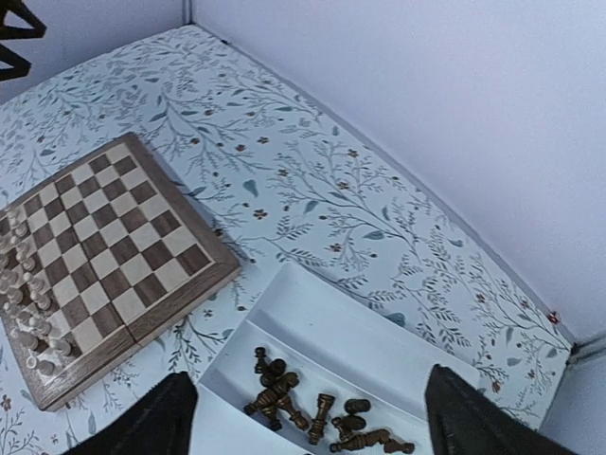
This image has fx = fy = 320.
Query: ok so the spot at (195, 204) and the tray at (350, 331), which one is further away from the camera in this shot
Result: The spot at (195, 204)
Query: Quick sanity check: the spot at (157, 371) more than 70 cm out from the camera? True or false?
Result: False
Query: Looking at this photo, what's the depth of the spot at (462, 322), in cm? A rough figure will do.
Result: About 38 cm
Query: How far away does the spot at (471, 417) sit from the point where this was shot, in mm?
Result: About 66 mm
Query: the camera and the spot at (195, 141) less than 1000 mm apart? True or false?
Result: True
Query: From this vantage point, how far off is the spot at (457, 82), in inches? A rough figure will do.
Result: About 15 in
